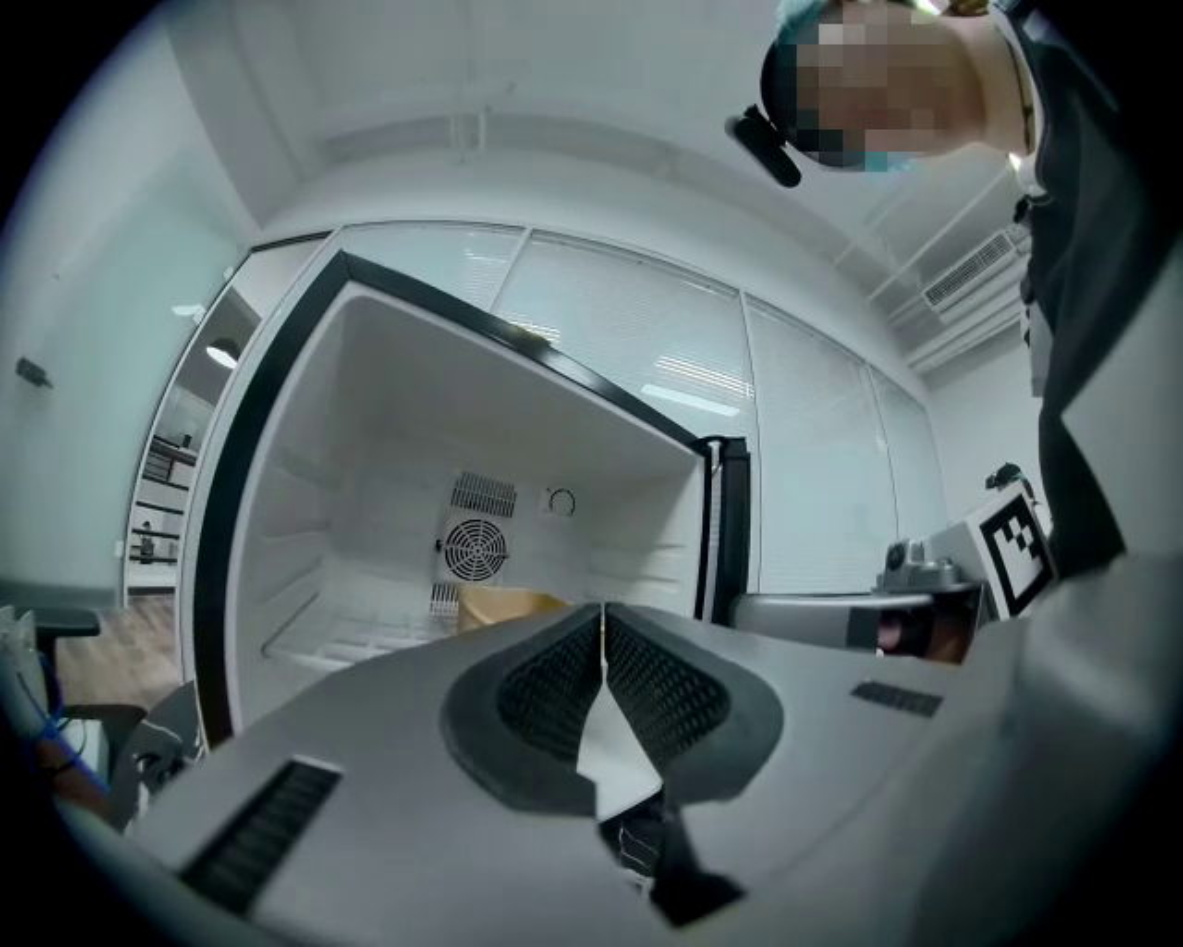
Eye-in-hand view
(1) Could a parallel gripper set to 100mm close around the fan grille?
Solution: Yes
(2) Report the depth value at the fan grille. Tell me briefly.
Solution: In camera coordinates, the fan grille has a depth of 335mm.
